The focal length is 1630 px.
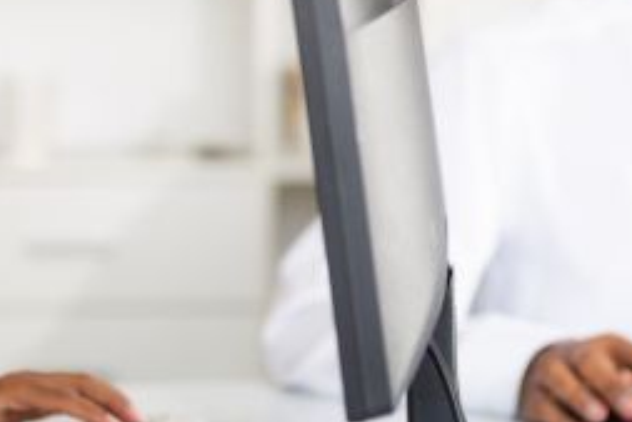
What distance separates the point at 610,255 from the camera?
83.3 inches

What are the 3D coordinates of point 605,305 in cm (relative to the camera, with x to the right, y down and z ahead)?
(37, 12, 211)

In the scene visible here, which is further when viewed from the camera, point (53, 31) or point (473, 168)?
point (53, 31)

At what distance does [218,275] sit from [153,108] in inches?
17.7

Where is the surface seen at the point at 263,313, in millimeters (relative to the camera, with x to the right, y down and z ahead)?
(-95, 184, 2941)

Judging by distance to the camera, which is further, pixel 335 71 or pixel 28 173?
pixel 28 173

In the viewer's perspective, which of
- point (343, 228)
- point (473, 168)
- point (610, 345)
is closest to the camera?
point (343, 228)

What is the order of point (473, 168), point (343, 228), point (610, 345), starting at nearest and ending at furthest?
point (343, 228), point (610, 345), point (473, 168)

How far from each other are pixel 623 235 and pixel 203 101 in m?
1.28

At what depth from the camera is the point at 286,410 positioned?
1576mm

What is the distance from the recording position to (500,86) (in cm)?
217

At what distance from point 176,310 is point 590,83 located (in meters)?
1.02

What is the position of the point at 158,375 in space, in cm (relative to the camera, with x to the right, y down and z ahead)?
(-29, 30, 296)

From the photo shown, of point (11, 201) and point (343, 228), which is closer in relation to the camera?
point (343, 228)

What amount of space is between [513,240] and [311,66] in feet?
4.53

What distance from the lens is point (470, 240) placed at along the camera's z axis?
2.04 metres

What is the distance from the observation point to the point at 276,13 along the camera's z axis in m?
3.11

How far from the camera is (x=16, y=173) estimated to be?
113 inches

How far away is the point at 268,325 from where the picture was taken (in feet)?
5.96

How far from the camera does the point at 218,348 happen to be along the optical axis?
9.65 feet

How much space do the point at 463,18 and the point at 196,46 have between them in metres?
0.53

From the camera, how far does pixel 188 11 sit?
3.19m

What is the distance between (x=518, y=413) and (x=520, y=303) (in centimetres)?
62
